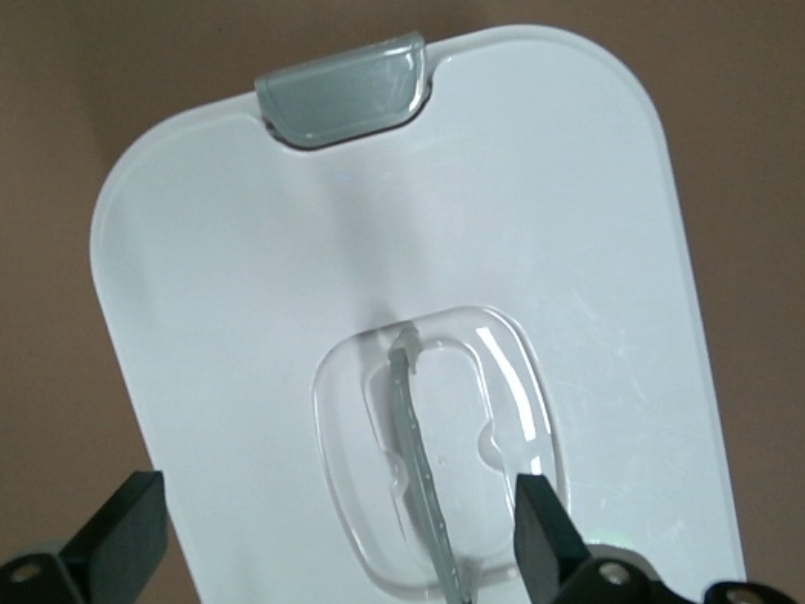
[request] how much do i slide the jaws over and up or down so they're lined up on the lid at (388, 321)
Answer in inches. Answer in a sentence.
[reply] Go 0.6 inches right and 1.6 inches up.
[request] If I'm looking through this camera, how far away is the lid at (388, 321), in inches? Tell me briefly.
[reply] Roughly 9.3 inches from the viewpoint.
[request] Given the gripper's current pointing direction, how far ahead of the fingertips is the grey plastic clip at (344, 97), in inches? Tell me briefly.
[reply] Estimated 2.6 inches.
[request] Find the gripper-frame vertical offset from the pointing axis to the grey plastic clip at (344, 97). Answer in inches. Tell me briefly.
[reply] 4.9 inches up in the tool frame.
